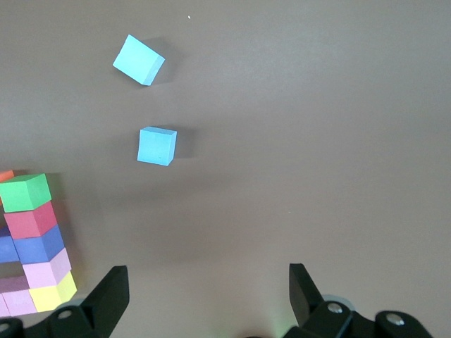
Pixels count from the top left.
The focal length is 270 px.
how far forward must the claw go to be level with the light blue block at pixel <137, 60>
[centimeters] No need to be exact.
34
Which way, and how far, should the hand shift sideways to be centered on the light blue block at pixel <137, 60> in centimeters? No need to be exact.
14 left
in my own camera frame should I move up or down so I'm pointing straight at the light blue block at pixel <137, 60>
up
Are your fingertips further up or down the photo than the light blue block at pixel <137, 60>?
down
